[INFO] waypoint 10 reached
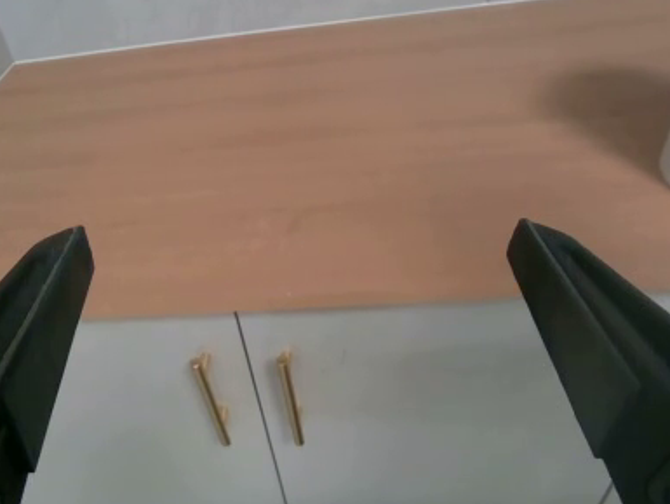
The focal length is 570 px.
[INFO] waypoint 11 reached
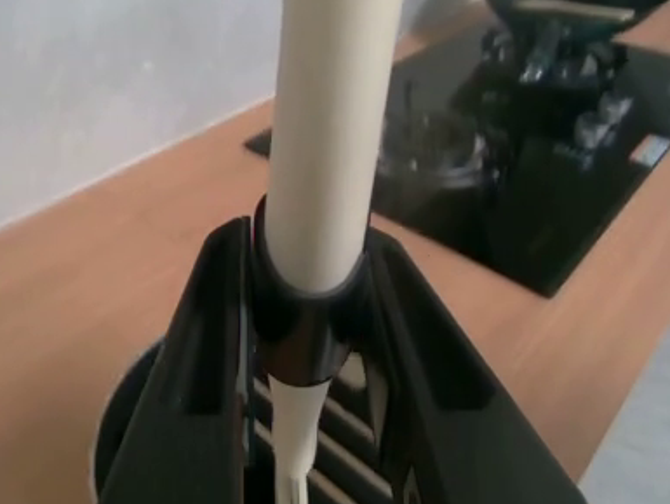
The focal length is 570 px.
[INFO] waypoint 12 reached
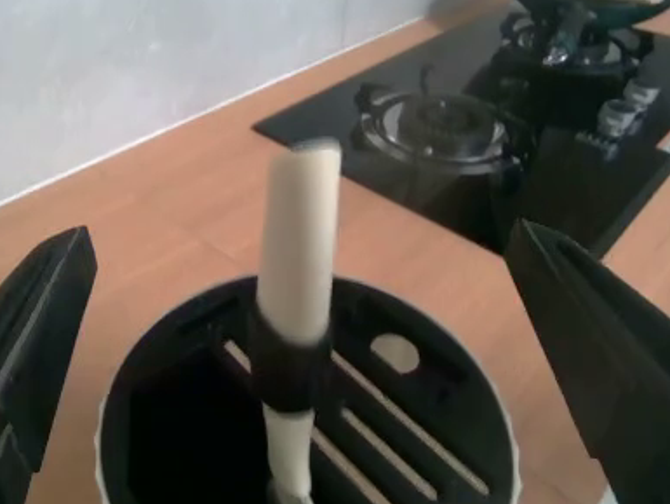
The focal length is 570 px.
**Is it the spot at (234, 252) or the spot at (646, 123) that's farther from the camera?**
spot at (646, 123)

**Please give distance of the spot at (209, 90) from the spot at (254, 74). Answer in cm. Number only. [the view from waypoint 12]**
8.0

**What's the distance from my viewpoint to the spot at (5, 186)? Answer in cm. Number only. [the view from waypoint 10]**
62.3

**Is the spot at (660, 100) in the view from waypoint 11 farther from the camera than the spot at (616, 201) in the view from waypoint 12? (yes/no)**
Yes.

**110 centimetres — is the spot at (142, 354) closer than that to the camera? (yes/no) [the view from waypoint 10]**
Yes.

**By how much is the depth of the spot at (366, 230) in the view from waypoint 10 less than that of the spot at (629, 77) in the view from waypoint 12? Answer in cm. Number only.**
31.3

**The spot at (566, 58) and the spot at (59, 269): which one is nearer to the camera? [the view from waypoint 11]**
spot at (59, 269)

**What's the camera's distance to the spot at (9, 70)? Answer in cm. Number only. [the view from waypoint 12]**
55.9

